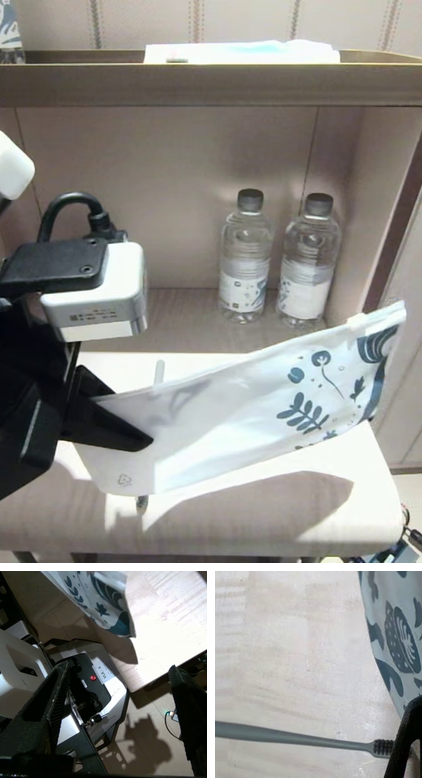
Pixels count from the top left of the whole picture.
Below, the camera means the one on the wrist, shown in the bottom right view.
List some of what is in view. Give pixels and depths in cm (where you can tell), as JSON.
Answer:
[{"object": "grey toothbrush", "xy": [257, 733], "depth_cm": 27.2}, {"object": "bag", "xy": [404, 616]}]

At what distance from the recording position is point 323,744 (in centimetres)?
25.9

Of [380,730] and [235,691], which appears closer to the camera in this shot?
[380,730]

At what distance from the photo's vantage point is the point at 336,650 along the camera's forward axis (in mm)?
269

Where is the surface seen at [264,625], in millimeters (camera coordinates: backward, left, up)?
(-286, 34, 31)

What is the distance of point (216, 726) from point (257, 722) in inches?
1.06

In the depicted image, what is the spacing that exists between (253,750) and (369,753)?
0.076 meters

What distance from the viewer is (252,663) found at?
283 mm

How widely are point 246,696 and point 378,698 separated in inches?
3.46

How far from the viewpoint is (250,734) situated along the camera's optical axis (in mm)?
273

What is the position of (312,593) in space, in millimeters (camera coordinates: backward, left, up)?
(-281, 3, 53)

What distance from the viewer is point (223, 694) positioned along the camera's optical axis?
0.285 meters

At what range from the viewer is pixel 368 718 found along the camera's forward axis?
0.838 feet

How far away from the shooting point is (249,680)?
0.282 metres

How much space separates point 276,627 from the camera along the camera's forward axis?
28.3 cm

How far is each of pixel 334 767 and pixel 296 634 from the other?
0.092m
